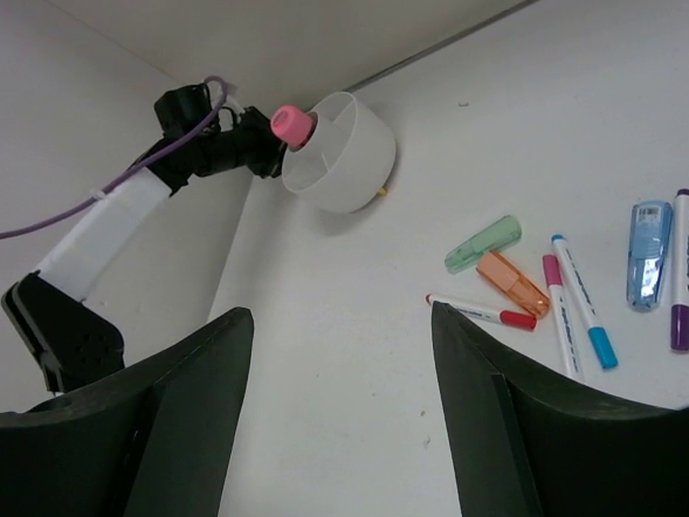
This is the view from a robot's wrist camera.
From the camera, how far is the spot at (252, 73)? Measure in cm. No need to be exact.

86 cm

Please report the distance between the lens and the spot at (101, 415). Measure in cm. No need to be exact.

7 cm

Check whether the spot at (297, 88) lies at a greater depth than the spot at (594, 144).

yes

